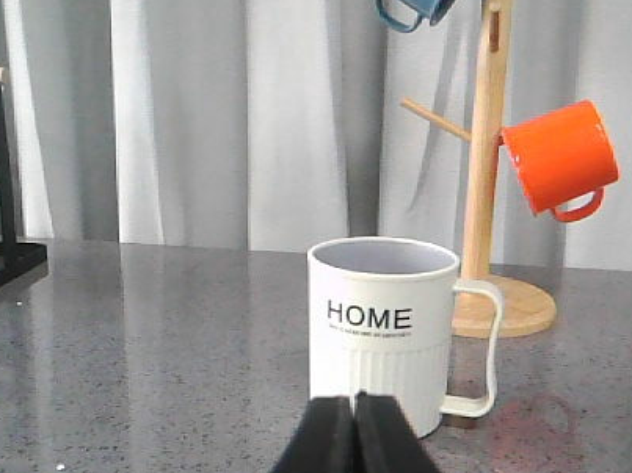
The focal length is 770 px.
> Estimate the camera's range to the spot at pixel <215, 357>. I need it in cm.
~52.3 centimeters
> Estimate how far from the lens the cup at <385, 332> is. I need it in cm.
~38.8 centimeters
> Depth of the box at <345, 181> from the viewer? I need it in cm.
box not visible
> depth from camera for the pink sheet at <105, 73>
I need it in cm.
not in view
